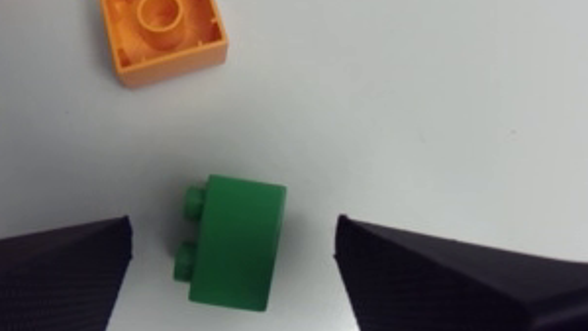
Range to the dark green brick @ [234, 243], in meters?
0.105

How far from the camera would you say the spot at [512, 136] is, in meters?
0.159

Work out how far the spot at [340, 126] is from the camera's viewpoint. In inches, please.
5.7

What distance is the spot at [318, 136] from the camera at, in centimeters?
14.3

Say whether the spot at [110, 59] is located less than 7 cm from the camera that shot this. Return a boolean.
False

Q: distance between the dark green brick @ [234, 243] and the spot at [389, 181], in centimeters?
6.3

